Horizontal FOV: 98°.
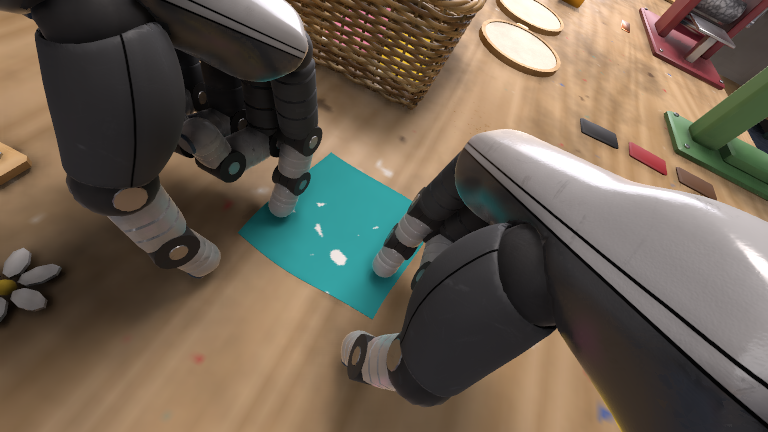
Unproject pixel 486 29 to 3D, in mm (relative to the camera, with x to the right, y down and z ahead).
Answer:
(173, -315, 569)

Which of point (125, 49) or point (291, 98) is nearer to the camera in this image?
point (125, 49)

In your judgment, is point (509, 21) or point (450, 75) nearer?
point (450, 75)

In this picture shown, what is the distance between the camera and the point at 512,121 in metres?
0.45

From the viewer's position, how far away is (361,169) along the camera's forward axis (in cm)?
32.2

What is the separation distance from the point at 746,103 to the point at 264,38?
2.203 ft

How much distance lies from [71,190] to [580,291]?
182 millimetres

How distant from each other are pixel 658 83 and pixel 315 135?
31.18 inches

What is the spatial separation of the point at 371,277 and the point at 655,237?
205mm

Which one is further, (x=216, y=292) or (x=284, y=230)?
(x=284, y=230)

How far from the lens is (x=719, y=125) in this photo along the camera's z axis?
51.5 cm

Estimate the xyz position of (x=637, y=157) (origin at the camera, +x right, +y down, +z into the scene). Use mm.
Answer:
(362, -84, 482)

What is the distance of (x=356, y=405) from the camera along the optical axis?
0.21 m

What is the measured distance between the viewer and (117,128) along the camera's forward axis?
0.12 m

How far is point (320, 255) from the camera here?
10.21 inches

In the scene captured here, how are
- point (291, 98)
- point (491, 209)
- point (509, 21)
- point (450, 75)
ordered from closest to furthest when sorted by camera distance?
point (491, 209)
point (291, 98)
point (450, 75)
point (509, 21)

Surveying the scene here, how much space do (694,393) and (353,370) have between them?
146mm

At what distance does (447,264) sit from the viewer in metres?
0.11

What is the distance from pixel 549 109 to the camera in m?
0.49

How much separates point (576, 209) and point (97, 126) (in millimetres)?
153

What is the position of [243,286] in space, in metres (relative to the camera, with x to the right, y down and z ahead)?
(-0.096, 0.048, 0.231)

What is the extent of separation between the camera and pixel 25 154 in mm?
238

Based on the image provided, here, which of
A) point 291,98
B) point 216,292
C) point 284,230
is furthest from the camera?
point 284,230
